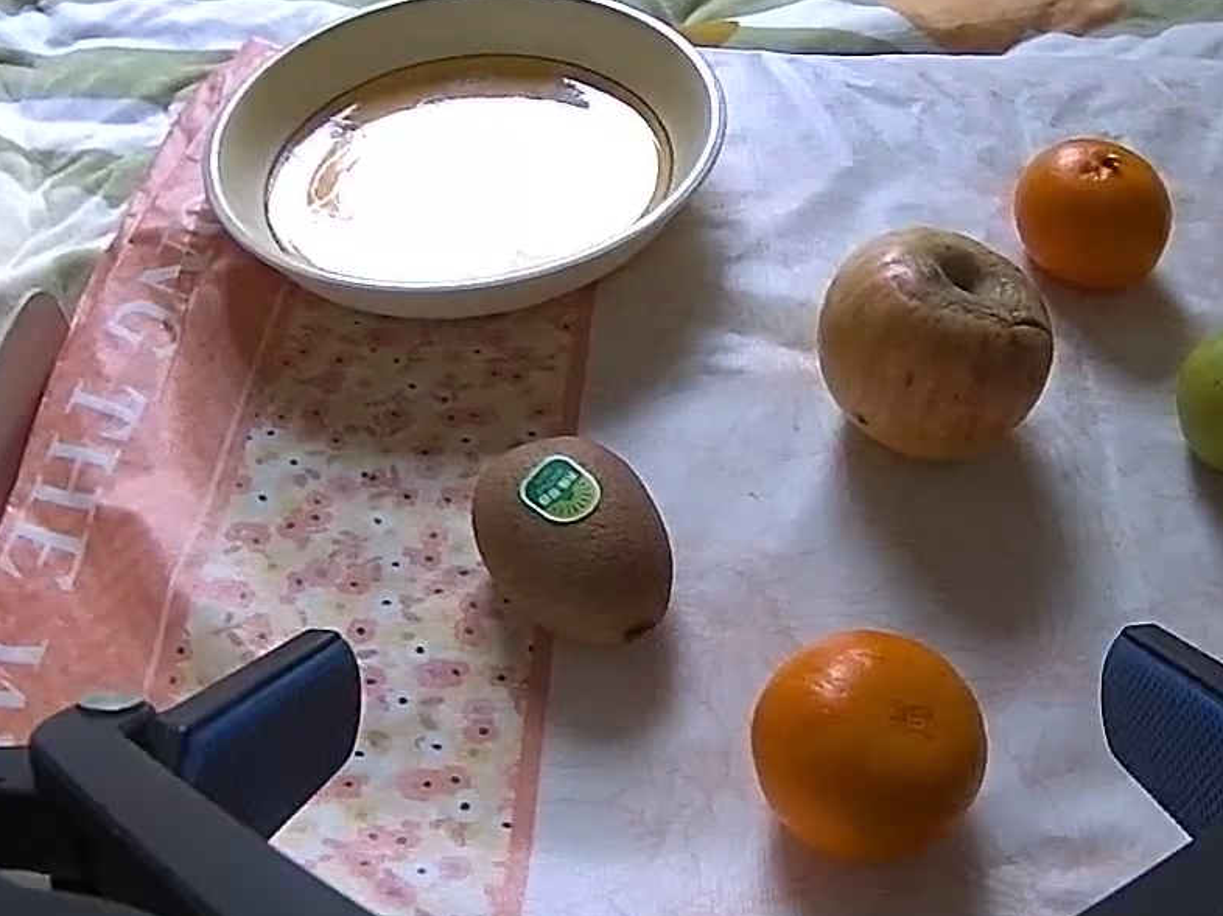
For the kiwi versus the cream bowl at (x=601, y=42) in the camera frame, the vertical direction is down.
the cream bowl at (x=601, y=42) is the destination; in depth from the camera, the kiwi goes farther
